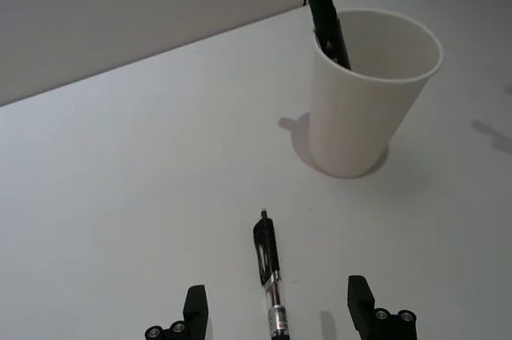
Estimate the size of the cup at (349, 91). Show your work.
True size ≈ 12.4 cm
Edge pixels: (310, 151), (400, 15)
Size in pixels = √((400 − 310)² + (151 − 15)²) = 163 px
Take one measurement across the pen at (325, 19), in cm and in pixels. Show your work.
True size ≈ 1.5 cm
Edge pixels: (314, 23), (336, 17)
Size in pixels = √((336 − 314)² + (23 − 17)²) = 23 px
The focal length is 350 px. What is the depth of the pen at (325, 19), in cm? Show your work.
Distance from the camera = focal length × true size ÷ size in pixels = 350 × 1.5 ÷ 23 = 22.8 cm
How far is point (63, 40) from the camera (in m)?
0.343
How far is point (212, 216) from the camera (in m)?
0.276
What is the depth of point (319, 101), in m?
0.255
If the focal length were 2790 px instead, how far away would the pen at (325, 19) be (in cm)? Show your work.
Distance from the camera = focal length × true size ÷ size in pixels = 2790 × 1.5 ÷ 23 = 182.0 cm
